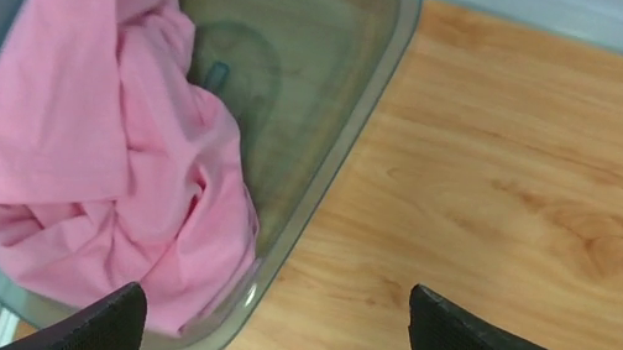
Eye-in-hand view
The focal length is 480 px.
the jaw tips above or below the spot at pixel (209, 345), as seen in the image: above
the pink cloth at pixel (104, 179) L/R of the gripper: left
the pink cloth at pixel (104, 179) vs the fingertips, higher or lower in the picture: higher
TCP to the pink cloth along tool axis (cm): 16
